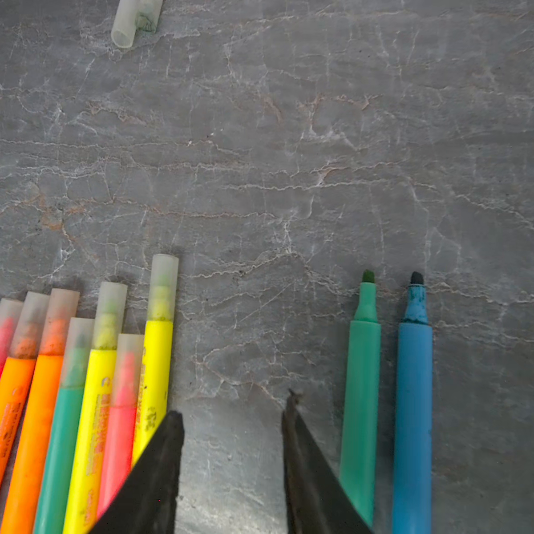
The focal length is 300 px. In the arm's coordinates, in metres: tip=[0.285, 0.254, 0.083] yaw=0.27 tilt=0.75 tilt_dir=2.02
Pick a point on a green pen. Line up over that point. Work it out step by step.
Green pen: pixel (365, 330)
Going straight down, the gripper lands at: (247, 393)
Error right in the image ≈ 0.060 m
Error up in the image ≈ 0.030 m
Image right, in the arm's axes = (cos(yaw), sin(yaw)) = (cos(0.27), sin(0.27)) = (0.964, 0.267)
Image up, in the arm's axes = (-sin(yaw), cos(yaw)) = (-0.267, 0.964)
Move = error right * image right + error up * image up = 0.060 * (0.964, 0.267) + 0.030 * (-0.267, 0.964) = (0.050, 0.045) m
Goal = tip + move = (0.285, 0.254) + (0.050, 0.045) = (0.335, 0.299) m
Distance to move = sqrt(0.050^2 + 0.045^2) = 0.067 m
Already lined up (within 0.02 m)? 0.067 >= 0.02, so no
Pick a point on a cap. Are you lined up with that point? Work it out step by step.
Cap: pixel (166, 264)
Going straight down, the gripper lands at: (247, 393)
Error right in the image ≈ -0.045 m
Error up in the image ≈ 0.066 m
Image right, in the arm's axes = (cos(yaw), sin(yaw)) = (cos(0.27), sin(0.27)) = (0.964, 0.267)
Image up, in the arm's axes = (-sin(yaw), cos(yaw)) = (-0.267, 0.964)
Move = error right * image right + error up * image up = -0.045 * (0.964, 0.267) + 0.066 * (-0.267, 0.964) = (-0.061, 0.052) m
Goal = tip + move = (0.285, 0.254) + (-0.061, 0.052) = (0.224, 0.306) m
Distance to move = sqrt((-0.061)^2 + 0.052^2) = 0.080 m
Lined up (within 0.02 m)? 0.080 >= 0.02, so no
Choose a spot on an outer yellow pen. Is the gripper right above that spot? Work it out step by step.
Outer yellow pen: pixel (151, 412)
Going straight down, the gripper lands at: (247, 393)
Error right in the image ≈ -0.049 m
Error up in the image ≈ -0.007 m
Image right, in the arm's axes = (cos(yaw), sin(yaw)) = (cos(0.27), sin(0.27)) = (0.964, 0.267)
Image up, in the arm's axes = (-sin(yaw), cos(yaw)) = (-0.267, 0.964)
Move = error right * image right + error up * image up = -0.049 * (0.964, 0.267) + (-0.007) * (-0.267, 0.964) = (-0.045, -0.020) m
Goal = tip + move = (0.285, 0.254) + (-0.045, -0.020) = (0.240, 0.234) m
Distance to move = sqrt((-0.045)^2 + (-0.020)^2) = 0.049 m
Lined up (within 0.02 m)? 0.049 >= 0.02, so no
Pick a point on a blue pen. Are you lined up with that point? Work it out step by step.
Blue pen: pixel (412, 451)
Going straight down, the gripper lands at: (247, 393)
Error right in the image ≈ 0.074 m
Error up in the image ≈ -0.021 m
Image right, in the arm's axes = (cos(yaw), sin(yaw)) = (cos(0.27), sin(0.27)) = (0.964, 0.267)
Image up, in the arm's axes = (-sin(yaw), cos(yaw)) = (-0.267, 0.964)
Move = error right * image right + error up * image up = 0.074 * (0.964, 0.267) + (-0.021) * (-0.267, 0.964) = (0.077, 0.000) m
Goal = tip + move = (0.285, 0.254) + (0.077, 0.000) = (0.362, 0.254) m
Distance to move = sqrt(0.077^2 + 0.000^2) = 0.077 m
Lined up (within 0.02 m)? 0.077 >= 0.02, so no
